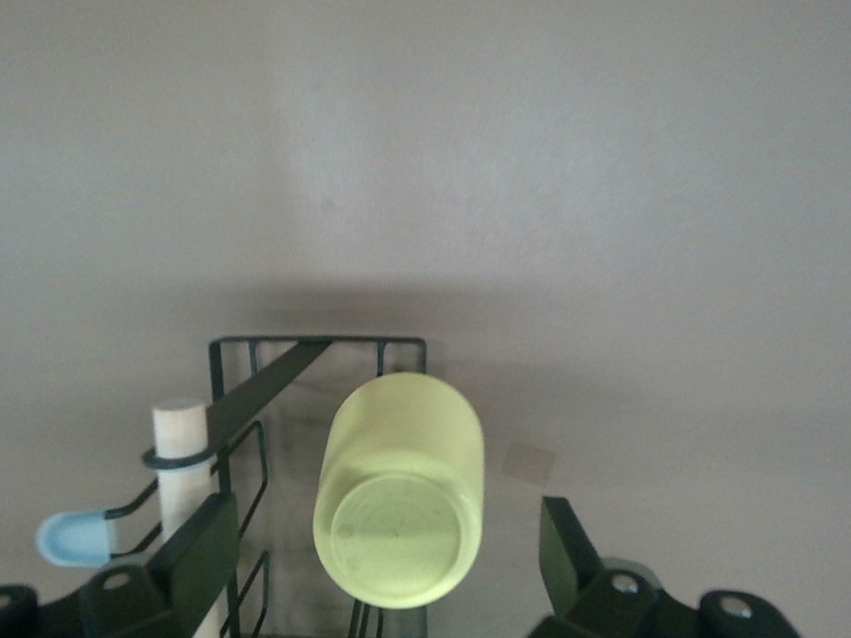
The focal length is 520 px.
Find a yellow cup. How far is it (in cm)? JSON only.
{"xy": [399, 489], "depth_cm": 16.3}
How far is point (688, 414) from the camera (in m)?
0.314
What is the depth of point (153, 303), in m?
0.314
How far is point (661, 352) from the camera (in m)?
0.309
